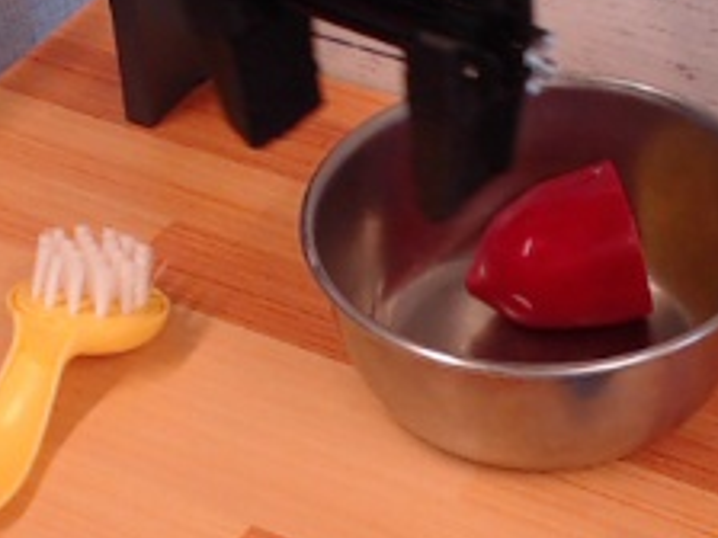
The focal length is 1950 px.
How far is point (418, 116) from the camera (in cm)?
41.6
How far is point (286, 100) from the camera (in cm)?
46.6
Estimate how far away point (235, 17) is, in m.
0.44
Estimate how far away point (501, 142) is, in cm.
44.1
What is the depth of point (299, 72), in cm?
46.6
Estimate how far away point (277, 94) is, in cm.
46.2
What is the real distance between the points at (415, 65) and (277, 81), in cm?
6.4
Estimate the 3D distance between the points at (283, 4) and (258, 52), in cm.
1.9
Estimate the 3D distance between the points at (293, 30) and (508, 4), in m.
0.08
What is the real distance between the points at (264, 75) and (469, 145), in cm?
6.5
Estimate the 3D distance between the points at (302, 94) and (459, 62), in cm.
8.1
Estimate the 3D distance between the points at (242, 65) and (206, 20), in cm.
1.3
